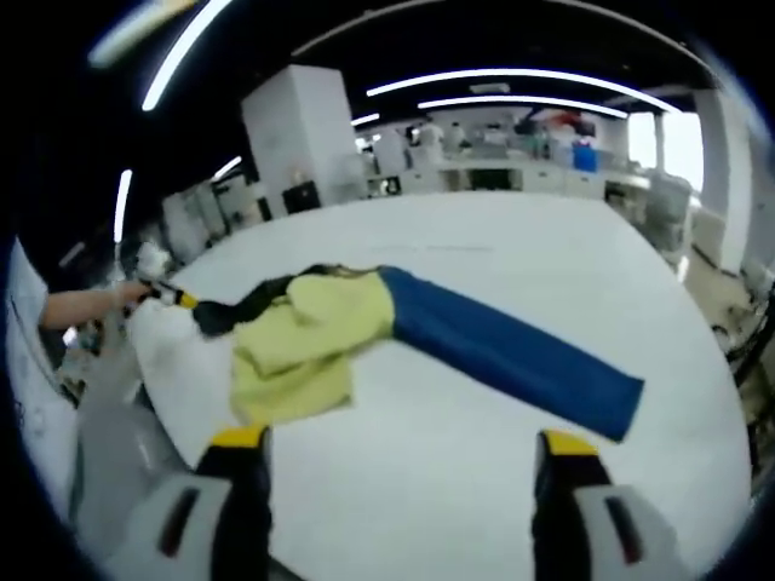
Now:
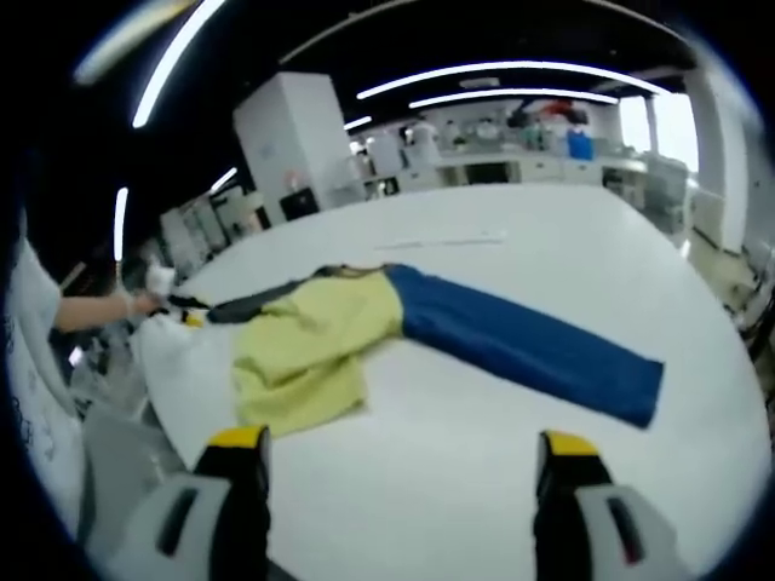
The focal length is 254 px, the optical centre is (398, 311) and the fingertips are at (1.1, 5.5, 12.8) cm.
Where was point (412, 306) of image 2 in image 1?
[403, 309]
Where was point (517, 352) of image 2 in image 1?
[502, 361]
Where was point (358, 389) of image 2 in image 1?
[349, 386]
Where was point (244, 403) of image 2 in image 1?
[238, 393]
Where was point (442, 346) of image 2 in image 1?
[430, 350]
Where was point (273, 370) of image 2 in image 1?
[267, 362]
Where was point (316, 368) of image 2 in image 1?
[309, 363]
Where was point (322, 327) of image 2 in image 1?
[317, 323]
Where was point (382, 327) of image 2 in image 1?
[374, 327]
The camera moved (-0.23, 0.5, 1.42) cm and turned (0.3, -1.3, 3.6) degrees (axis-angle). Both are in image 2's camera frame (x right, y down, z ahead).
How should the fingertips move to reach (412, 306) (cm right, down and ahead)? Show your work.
In image 1: (403, 309)
Lens distortion: small
Corrected for the turn = (403, 309) rotated by (-0.3, 1.3, -3.6) degrees = (409, 310)
Parallax in y = 310 - 306 = 4 px, too small to triangulate
Depth ≈ 34.1 cm
Right of the camera = (x - centre x) * depth / focal length = (412 - 398) * 34.1 / 254 = 1.9 cm
Down from the camera = (y - centre y) * depth / focal length = (306 - 311) * 34.1 / 254 = -0.7 cm
From the fingertips = (right, down, depth) - fingertips = (1.9, -0.7, 34.1) - (1.1, 5.5, 12.8) = (0.8, -6.2, 21.3) cm
Would closing now pinch that exact spot? no
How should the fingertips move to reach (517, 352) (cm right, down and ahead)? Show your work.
In image 1: (502, 361)
Lens distortion: small
Corrected for the turn = (502, 361) rotated by (-0.3, 1.3, -3.6) degrees = (512, 356)
Parallax in x = 512 - 517 = -5 px, too small to triangulate
Depth ≈ 23.9 cm
Right of the camera ≈ 12.3 cm
Down from the camera ≈ 4.3 cm
From the fingertips = (right, down, depth) - fingertips = (12.3, 4.3, 23.9) - (1.1, 5.5, 12.8) = (11.2, -1.2, 11.1) cm
Would closing now pinch that exact spot? no
